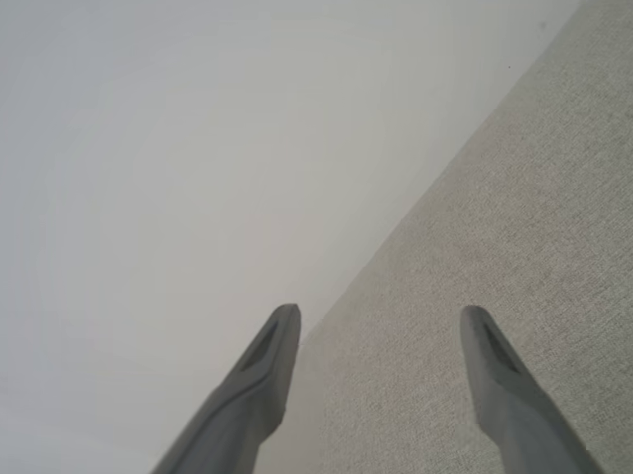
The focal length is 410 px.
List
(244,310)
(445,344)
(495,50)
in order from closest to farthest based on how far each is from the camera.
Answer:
(445,344), (495,50), (244,310)

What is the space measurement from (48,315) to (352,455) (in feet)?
2.32

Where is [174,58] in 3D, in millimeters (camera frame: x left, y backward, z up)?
(177, -545, 225)

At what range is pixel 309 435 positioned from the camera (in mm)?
358

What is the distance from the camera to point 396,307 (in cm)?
32.3

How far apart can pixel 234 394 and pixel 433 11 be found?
539mm

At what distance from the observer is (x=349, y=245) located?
666 millimetres

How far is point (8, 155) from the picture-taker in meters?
0.62

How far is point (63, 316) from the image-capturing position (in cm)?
78.5

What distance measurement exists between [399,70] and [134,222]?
18.02 inches

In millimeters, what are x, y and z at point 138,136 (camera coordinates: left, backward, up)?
(242, -601, 138)

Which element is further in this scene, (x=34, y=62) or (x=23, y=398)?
(x=23, y=398)

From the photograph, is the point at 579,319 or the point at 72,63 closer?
the point at 579,319

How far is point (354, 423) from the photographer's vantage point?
298 mm

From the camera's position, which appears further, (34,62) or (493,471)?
(34,62)

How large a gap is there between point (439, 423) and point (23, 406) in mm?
1034

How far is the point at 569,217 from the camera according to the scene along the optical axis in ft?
0.66

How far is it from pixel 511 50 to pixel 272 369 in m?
0.56

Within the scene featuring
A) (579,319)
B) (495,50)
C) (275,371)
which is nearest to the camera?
(275,371)

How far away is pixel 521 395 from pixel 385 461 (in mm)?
204

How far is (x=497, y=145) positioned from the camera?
1.028 feet

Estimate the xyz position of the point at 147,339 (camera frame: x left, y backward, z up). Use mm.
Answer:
(311, -805, -193)

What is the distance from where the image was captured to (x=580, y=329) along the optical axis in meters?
0.17
